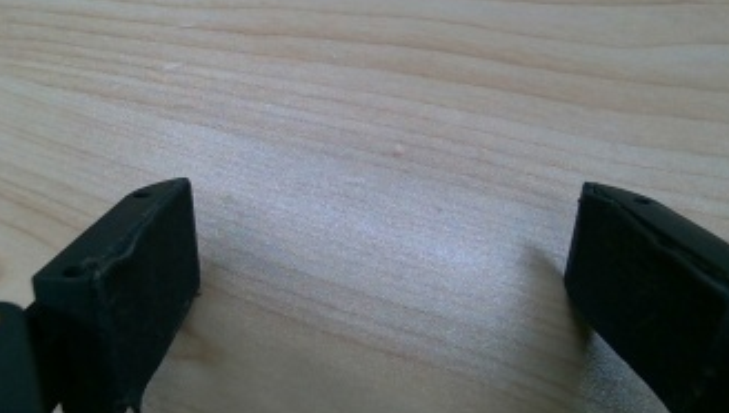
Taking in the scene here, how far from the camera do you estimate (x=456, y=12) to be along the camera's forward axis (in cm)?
13.8

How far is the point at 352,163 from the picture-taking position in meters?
0.12

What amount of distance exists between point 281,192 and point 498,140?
0.177 feet

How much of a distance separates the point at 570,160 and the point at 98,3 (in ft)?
0.45

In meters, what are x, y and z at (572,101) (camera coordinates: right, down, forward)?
(0.053, -0.027, 0.125)

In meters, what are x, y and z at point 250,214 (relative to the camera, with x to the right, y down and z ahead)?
(-0.026, 0.002, 0.108)

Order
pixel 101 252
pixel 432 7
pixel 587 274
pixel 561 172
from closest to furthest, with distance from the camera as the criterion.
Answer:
pixel 101 252 < pixel 587 274 < pixel 561 172 < pixel 432 7

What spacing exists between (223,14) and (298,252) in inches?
2.97

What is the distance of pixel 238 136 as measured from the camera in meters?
0.12

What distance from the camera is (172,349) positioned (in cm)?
9.5

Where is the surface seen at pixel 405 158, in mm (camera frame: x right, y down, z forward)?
(10, -11, 116)

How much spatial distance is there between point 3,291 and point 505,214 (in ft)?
0.36

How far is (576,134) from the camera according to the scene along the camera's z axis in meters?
0.12

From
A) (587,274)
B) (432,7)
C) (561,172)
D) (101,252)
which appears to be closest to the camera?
(101,252)

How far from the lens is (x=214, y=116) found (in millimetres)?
119

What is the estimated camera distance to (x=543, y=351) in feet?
0.32

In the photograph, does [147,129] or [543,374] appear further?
[147,129]

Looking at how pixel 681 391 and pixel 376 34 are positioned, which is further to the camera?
pixel 376 34

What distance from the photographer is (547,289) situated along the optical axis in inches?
4.07

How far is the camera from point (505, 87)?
0.414ft

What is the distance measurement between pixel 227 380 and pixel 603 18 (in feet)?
0.45

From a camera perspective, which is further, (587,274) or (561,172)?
(561,172)

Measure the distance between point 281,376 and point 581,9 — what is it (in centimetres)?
12.8
